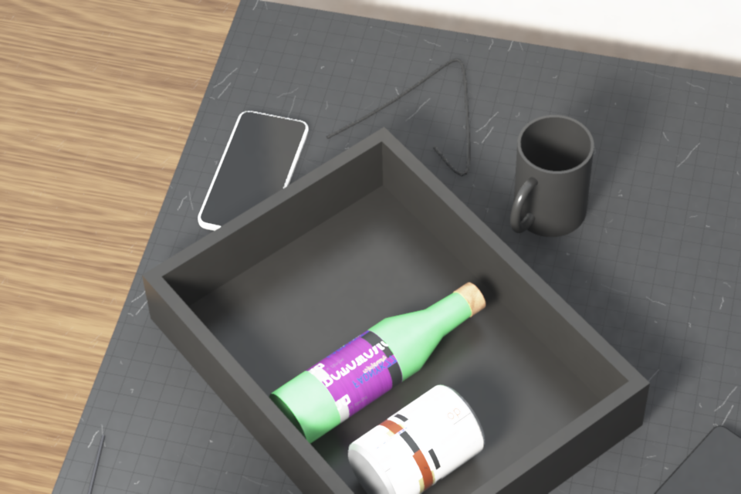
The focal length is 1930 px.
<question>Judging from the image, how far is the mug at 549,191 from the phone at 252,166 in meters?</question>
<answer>0.33 m.</answer>
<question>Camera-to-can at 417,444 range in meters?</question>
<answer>1.76 m.</answer>
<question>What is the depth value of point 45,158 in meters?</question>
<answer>3.01 m.</answer>
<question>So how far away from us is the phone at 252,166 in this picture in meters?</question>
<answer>2.05 m.</answer>
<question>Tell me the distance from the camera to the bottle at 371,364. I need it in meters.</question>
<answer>1.83 m.</answer>
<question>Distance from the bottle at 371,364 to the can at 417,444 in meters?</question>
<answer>0.11 m.</answer>
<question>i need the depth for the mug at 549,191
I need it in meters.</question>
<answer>1.93 m.</answer>
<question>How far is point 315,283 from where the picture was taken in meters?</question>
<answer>1.96 m.</answer>
